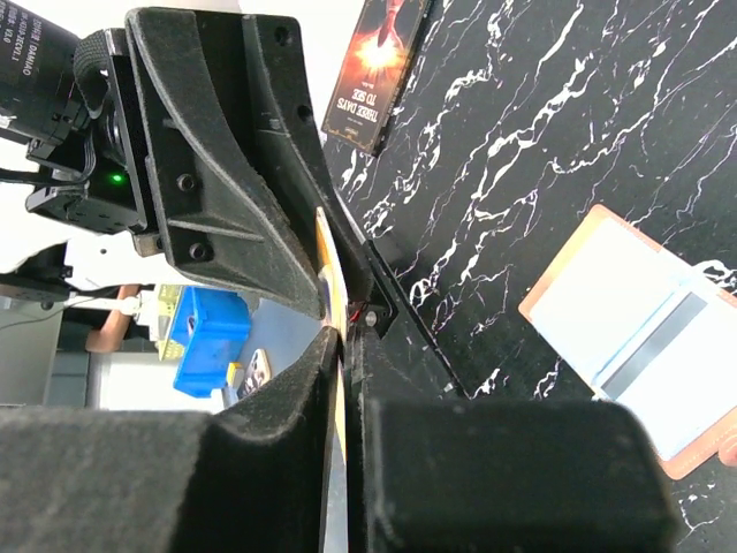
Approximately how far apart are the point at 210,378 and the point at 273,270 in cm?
88.4

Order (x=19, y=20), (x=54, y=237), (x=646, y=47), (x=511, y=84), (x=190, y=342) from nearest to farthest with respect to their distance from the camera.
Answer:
(x=19, y=20) → (x=646, y=47) → (x=54, y=237) → (x=511, y=84) → (x=190, y=342)

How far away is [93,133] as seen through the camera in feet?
0.762

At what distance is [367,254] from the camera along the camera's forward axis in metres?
0.586

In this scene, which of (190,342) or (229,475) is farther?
(190,342)

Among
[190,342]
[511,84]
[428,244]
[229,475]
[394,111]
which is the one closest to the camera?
[229,475]

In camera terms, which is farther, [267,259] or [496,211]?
[496,211]

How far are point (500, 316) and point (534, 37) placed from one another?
10.03 inches

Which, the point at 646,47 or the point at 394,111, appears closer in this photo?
the point at 646,47

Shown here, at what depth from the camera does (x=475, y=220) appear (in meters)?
0.440

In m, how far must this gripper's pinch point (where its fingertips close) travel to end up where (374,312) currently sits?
0.407

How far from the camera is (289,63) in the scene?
0.602 ft

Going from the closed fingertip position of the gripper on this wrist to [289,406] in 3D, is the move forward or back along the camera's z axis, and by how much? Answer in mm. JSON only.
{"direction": "back", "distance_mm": 70}

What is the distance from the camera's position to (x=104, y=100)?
21.3cm

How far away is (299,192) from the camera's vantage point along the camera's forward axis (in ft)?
0.584

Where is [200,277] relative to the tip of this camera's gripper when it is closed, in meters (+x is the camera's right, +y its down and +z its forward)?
(-0.062, -0.018, 0.038)

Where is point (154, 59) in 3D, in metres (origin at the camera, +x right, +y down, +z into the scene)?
(-0.074, -0.077, 0.155)

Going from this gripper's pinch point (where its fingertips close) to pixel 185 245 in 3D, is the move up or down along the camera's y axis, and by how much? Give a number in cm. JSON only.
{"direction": "up", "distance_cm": 3.2}

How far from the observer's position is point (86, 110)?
216mm

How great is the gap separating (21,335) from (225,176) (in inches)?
64.39

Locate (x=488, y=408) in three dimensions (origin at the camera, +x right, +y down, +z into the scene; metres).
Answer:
(0.009, 0.010, 0.034)

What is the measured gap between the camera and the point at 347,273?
0.168m

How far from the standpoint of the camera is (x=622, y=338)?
0.982 ft

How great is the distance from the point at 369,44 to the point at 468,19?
7.34 inches

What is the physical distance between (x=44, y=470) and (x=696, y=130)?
0.363 metres

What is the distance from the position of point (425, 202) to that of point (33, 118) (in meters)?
0.371

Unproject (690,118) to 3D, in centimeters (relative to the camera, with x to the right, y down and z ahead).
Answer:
(20.9, -10.6, 29.2)
